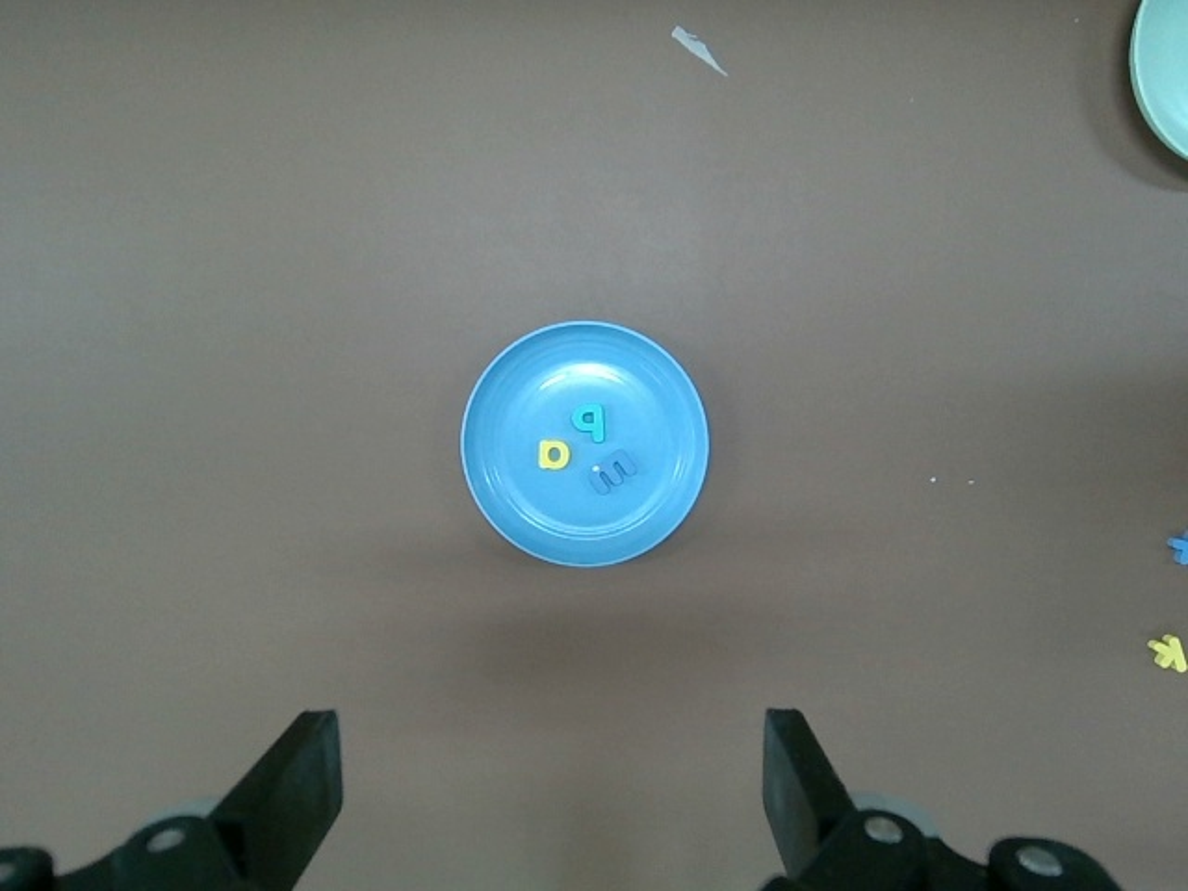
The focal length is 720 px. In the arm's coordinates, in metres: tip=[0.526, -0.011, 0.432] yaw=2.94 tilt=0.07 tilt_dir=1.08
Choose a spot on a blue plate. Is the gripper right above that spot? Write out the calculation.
Blue plate: pixel (583, 422)
Going straight down, the gripper lands at: (597, 449)
Gap right in the picture ≈ -0.011 m
Gap up in the picture ≈ 0.023 m
Picture right, in the arm's axes = (cos(yaw), sin(yaw)) = (cos(2.94), sin(2.94)) = (-0.980, 0.200)
Picture up, in the arm's axes = (-sin(yaw), cos(yaw)) = (-0.200, -0.980)
Move = gap right * picture right + gap up * picture up = -0.011 * (-0.980, 0.200) + 0.023 * (-0.200, -0.980) = (0.006, -0.025) m
Goal = tip + move = (0.526, -0.011) + (0.006, -0.025) = (0.532, -0.036) m
Length of the move = sqrt(0.006^2 + (-0.025)^2) = 0.026 m
Lined up (within 0.02 m)? 0.026 >= 0.02, so no
